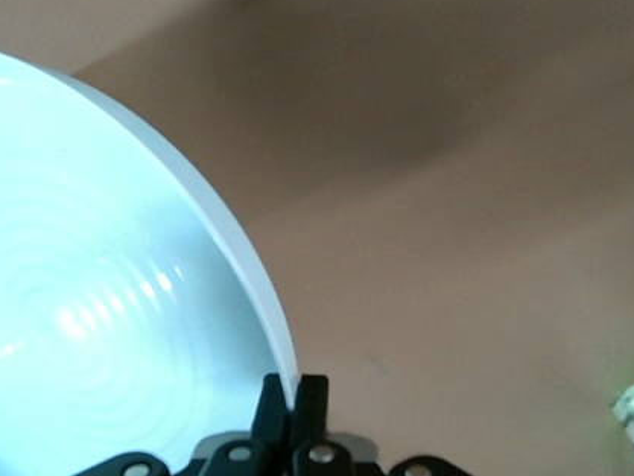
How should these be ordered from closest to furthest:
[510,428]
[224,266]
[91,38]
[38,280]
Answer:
1. [224,266]
2. [38,280]
3. [91,38]
4. [510,428]

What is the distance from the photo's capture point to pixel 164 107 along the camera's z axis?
0.478 meters

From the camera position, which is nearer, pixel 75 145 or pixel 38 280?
pixel 75 145

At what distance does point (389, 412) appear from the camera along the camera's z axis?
680 mm

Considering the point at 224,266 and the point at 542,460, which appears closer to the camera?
the point at 224,266

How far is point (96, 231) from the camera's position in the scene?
0.176 meters

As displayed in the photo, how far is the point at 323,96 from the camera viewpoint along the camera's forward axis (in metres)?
0.450

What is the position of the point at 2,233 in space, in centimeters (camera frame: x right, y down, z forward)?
(-9.9, -0.2, 18.8)

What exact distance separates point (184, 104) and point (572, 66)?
11.71 inches

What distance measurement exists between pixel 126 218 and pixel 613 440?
26.03 inches

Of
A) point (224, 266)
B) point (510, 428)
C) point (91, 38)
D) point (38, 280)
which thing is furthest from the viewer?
point (510, 428)

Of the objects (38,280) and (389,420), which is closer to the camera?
(38,280)

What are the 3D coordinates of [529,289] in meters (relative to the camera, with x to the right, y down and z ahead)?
(0.196, 0.047, 0.538)

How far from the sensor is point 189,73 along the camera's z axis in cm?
45.6

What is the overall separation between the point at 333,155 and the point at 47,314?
31.4 centimetres

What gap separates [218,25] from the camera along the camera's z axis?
1.403 ft

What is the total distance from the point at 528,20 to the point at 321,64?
150mm

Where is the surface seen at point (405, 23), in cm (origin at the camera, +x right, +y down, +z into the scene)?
(6.2, -15.2, 40.5)

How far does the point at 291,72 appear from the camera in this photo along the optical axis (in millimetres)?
442

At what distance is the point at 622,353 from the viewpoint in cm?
57.1

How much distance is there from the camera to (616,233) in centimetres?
48.6

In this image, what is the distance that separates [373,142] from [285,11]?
0.123m

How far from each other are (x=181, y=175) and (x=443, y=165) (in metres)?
0.360
